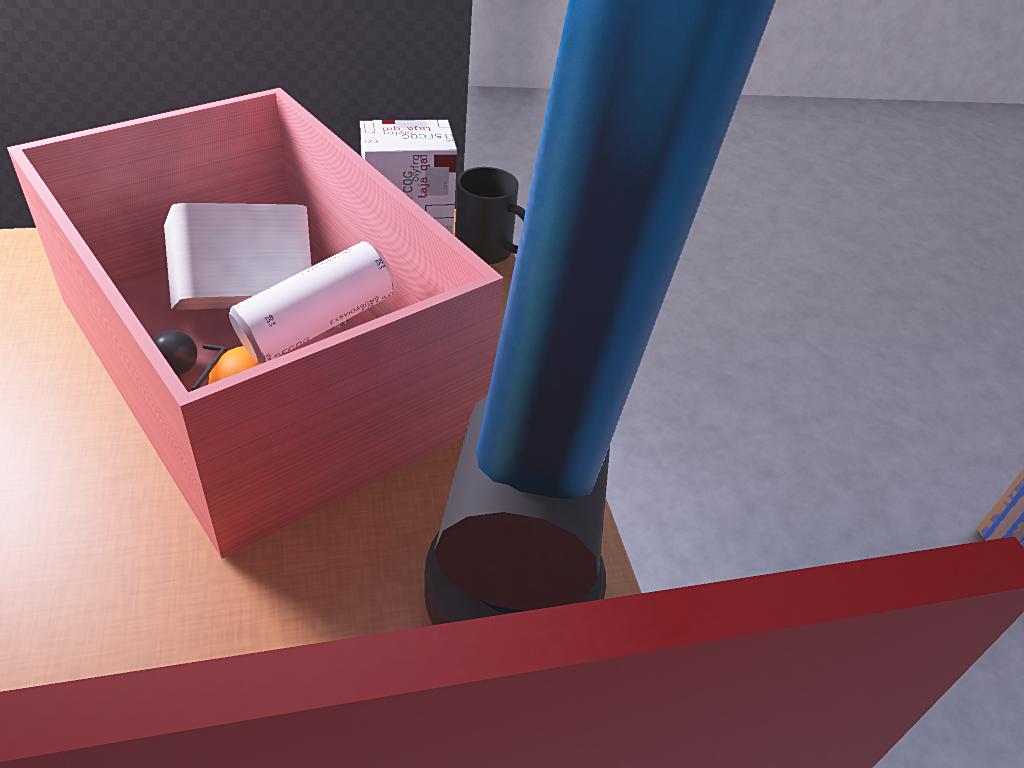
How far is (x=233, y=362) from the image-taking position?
2.294 feet

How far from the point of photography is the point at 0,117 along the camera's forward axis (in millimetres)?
1100

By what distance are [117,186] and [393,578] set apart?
475 millimetres

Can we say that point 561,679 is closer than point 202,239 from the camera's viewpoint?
Yes

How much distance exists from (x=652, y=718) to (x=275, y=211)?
585 mm

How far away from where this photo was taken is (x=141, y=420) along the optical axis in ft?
2.338

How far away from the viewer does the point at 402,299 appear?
2.613ft

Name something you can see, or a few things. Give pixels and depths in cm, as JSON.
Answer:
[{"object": "mug", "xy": [487, 214], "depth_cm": 90.7}, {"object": "can", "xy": [312, 301], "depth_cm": 68.2}]

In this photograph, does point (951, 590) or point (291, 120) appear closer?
point (951, 590)

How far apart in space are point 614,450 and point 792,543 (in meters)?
0.445

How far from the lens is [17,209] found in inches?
46.93

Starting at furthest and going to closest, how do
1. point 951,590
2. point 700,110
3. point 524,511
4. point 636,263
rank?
point 524,511 → point 636,263 → point 700,110 → point 951,590

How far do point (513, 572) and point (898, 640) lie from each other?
0.895 ft

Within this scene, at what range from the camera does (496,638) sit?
0.831ft

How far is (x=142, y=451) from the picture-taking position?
71.4cm

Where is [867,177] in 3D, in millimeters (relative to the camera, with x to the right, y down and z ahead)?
(1311, -762, 3058)

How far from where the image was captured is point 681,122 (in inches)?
13.02

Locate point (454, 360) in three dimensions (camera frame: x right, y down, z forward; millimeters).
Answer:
(-47, -19, 680)
